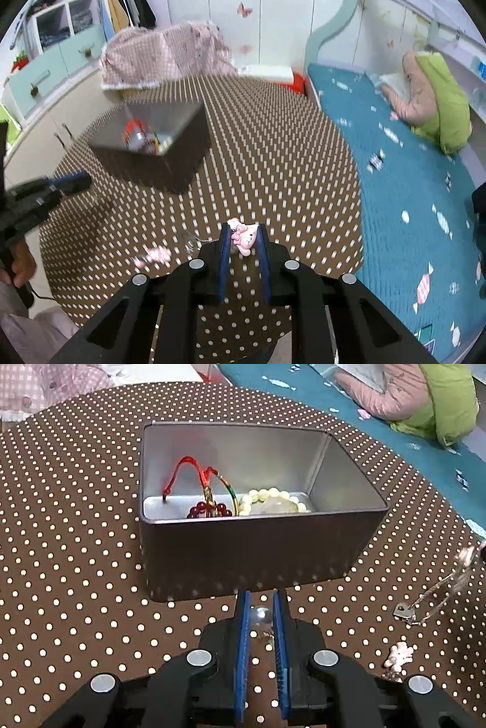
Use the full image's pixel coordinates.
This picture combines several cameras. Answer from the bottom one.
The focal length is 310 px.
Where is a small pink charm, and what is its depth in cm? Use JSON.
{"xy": [399, 657], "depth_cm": 17.2}
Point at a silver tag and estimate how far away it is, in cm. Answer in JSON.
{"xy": [403, 612], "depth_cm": 20.9}
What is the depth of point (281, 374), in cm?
141.9
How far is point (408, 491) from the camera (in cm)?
33.5
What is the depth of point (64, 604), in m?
0.156
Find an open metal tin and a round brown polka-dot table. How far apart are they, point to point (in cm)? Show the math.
Open metal tin: at (261, 549), depth ≈ 16.6 cm
Round brown polka-dot table: at (34, 574), depth ≈ 16.3 cm
Difference in the image plane ≈ 15.2 cm
Depth difference = 16.6 - 16.3 = 0.3 cm
Straight-line distance = √(difference in the image plane² + depth difference²) = √(15.2² + 0.3²) = 15.2 cm
